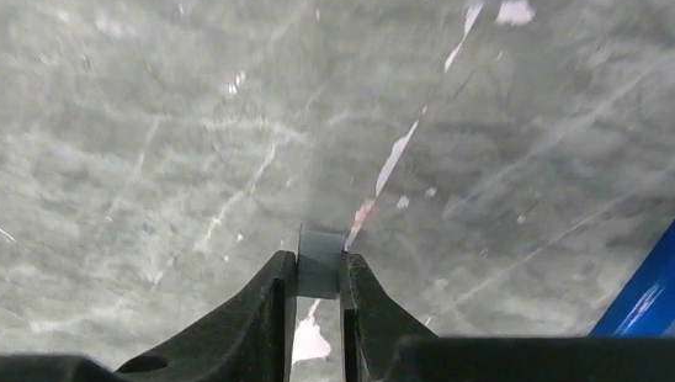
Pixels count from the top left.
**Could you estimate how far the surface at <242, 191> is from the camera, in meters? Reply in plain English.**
Relative to the camera, the surface at <242, 191> sits at a depth of 0.162 m.

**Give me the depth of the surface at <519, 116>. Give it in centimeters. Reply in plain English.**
The depth of the surface at <519, 116> is 14.7 cm.

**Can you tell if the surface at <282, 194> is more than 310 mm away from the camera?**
no

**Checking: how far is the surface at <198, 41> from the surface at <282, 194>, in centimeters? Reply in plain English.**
In the real scene, the surface at <198, 41> and the surface at <282, 194> are separated by 4.9 cm, point to point.

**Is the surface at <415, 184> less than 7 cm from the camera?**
no

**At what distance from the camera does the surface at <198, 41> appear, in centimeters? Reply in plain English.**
From the lens, the surface at <198, 41> is about 14.2 cm away.

